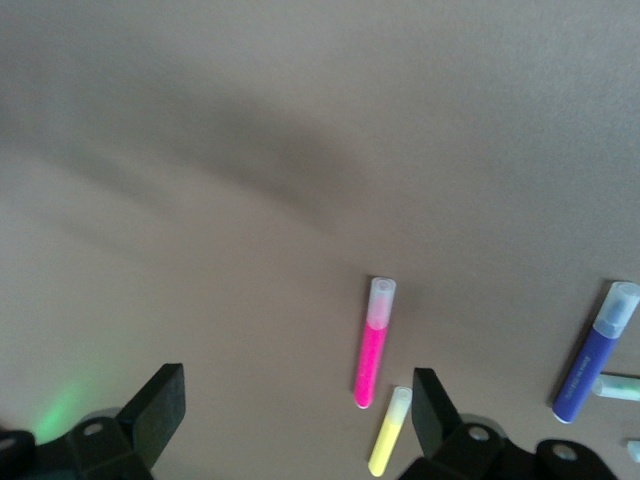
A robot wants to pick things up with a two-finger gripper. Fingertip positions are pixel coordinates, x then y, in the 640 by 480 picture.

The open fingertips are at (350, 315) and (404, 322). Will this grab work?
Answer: Yes

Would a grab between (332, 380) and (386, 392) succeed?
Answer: No

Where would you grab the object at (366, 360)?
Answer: [[347, 342], [397, 350]]

